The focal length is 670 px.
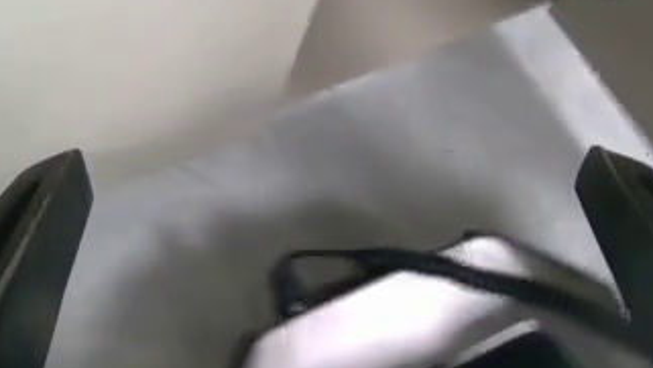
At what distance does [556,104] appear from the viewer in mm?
922

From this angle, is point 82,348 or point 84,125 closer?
point 84,125

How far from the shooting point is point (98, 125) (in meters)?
0.42

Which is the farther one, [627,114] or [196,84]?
[627,114]

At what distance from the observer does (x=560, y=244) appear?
87.7cm

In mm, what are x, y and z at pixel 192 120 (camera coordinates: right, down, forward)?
(-107, -49, 513)

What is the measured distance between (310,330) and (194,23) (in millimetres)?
293

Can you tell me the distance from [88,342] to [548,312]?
493 millimetres

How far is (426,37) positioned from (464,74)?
14.7 cm

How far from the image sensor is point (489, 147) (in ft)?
2.91

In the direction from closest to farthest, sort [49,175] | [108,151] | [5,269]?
[5,269] → [49,175] → [108,151]

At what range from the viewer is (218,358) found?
758 millimetres

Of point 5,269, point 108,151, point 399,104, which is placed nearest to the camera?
point 5,269

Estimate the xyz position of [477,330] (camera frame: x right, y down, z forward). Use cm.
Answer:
(13.0, 12.9, 58.4)

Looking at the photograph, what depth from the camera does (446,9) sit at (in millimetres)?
786

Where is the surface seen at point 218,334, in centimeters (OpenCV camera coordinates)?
(-12.9, 17.7, 76.4)

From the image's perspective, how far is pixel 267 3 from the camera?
37.3cm

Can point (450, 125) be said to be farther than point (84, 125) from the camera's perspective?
Yes

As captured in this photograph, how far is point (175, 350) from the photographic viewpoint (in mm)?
750

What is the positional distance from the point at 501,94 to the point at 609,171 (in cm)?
80.7

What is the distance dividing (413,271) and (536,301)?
119 millimetres

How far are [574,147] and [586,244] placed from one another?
0.13m

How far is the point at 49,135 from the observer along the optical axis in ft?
1.31
